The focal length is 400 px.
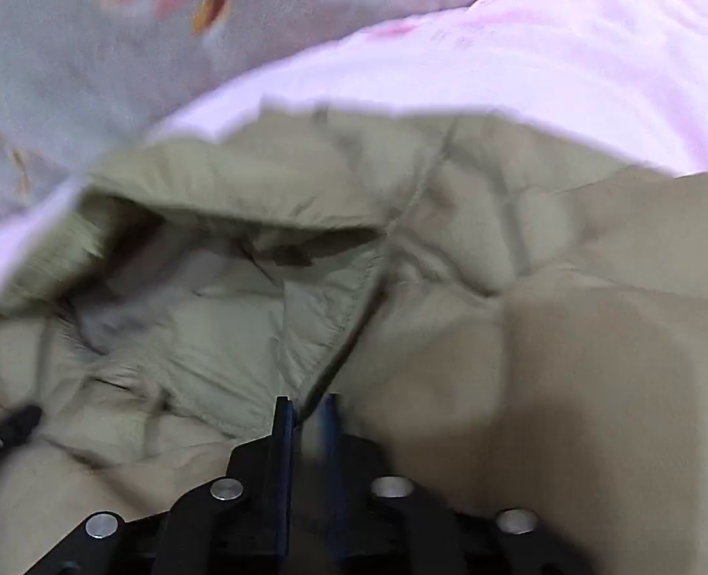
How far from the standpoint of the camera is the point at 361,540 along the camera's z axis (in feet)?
0.20

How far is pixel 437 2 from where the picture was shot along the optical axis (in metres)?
0.26

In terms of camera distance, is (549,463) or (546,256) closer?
(549,463)

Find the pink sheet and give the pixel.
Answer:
(630, 56)

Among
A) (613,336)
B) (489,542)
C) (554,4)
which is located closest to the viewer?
(489,542)

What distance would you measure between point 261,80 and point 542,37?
0.20 metres

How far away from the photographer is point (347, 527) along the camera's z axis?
6.3 centimetres

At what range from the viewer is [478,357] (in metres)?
0.10

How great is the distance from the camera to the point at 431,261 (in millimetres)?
122

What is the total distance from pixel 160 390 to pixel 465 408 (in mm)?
114

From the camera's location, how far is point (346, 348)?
117 millimetres

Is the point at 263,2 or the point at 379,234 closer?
the point at 379,234

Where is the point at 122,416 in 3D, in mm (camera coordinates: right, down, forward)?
(-91, 51, 135)

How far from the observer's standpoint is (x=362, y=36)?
274 mm

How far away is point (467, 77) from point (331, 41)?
0.14 m

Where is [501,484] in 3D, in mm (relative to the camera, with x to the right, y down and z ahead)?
(33, 42, 77)

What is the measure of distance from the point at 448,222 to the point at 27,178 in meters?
0.45

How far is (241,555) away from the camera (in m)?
0.06
